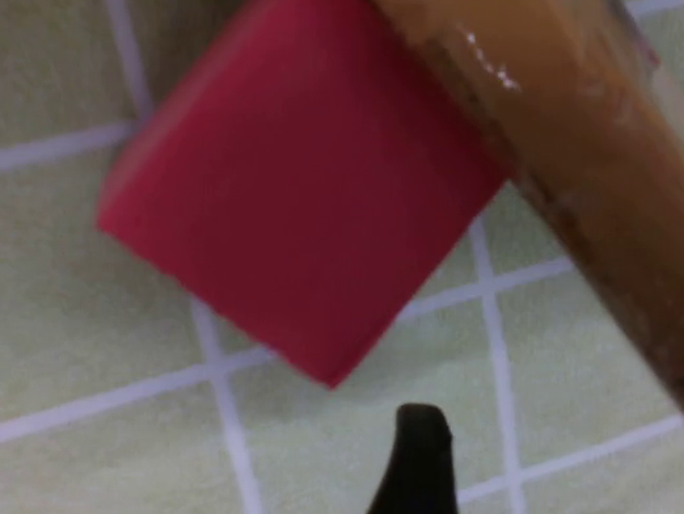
Input: Camera distance of the surface at column 590, row 252, in millimetres?
Output: 90
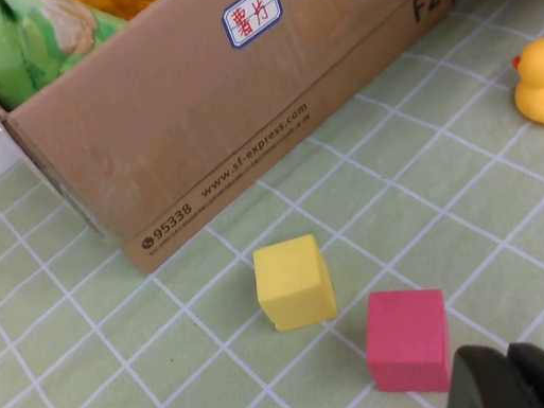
Input: Camera distance of the pink cube @ column 407, row 339, in millimetres?
Output: 294
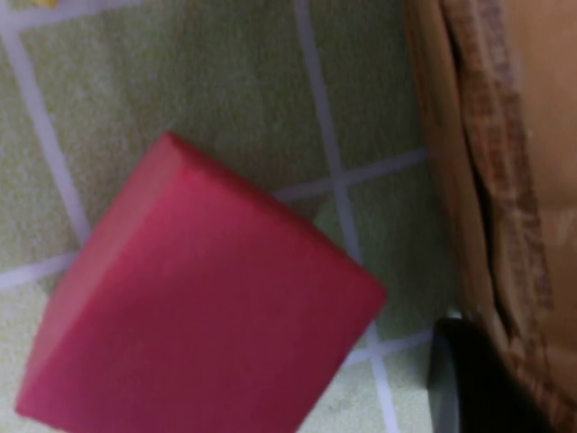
Input: Camera distance of the red block @ column 199, row 308, in millimetres?
Output: 67
